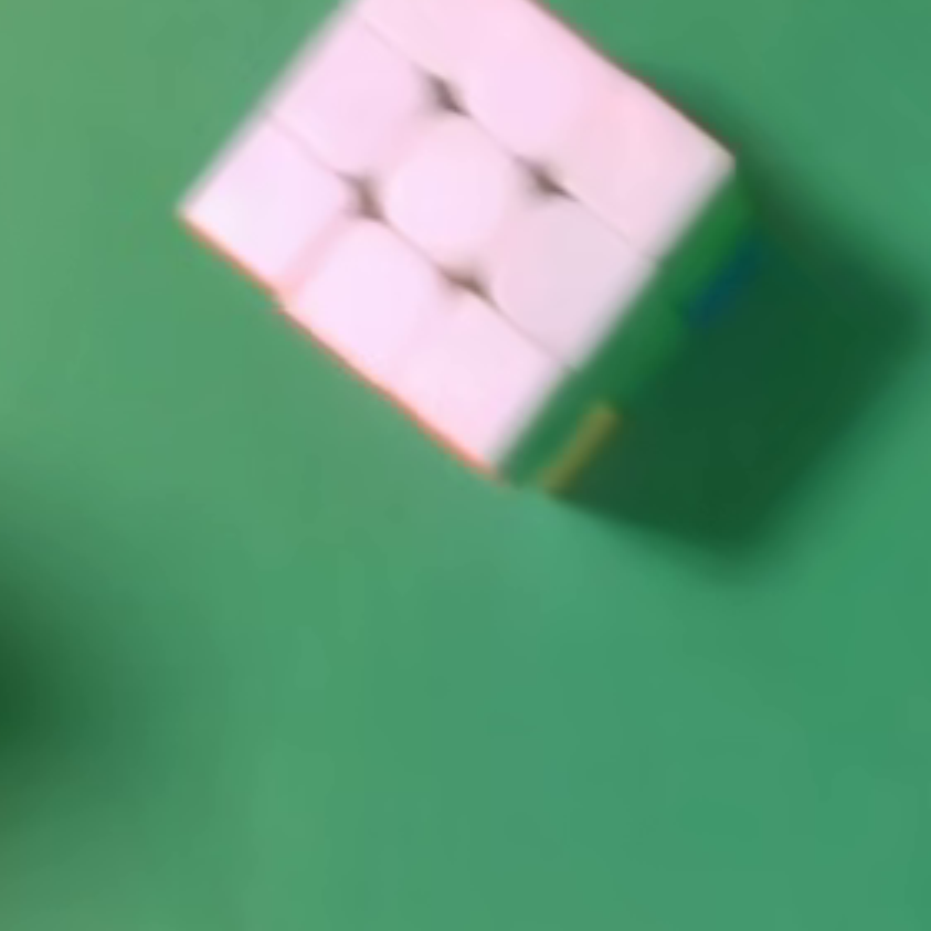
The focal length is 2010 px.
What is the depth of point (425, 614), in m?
0.34
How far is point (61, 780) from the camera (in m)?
0.34
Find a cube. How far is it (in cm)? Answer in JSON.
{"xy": [462, 200], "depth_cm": 28.8}
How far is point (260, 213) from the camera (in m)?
0.29
